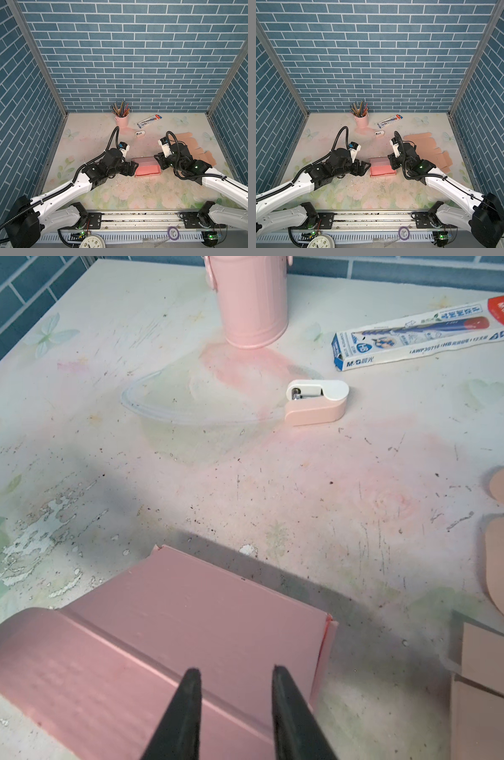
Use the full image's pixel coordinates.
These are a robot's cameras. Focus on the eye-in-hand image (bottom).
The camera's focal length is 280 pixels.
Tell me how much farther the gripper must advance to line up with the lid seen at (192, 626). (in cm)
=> 6.6 cm
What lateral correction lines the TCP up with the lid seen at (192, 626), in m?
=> 0.022 m left
